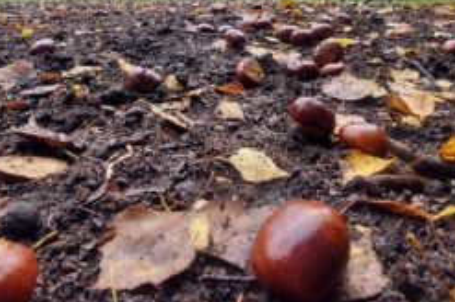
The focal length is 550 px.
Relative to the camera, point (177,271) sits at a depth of 15.8 centimeters.
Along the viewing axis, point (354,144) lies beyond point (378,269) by 6.9 centimeters.
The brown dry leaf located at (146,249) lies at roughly 16.8 centimeters from the camera.
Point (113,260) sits 16.4 centimeters from the camera.
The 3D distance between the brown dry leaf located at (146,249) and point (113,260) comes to 1.0 centimeters.
